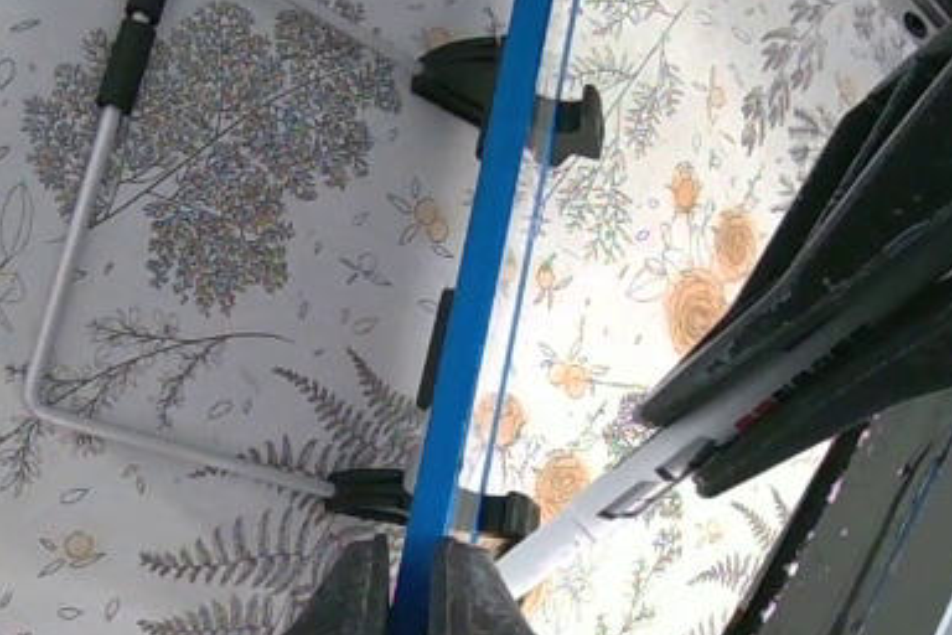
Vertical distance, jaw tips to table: 184 mm
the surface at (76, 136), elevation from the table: 0 mm
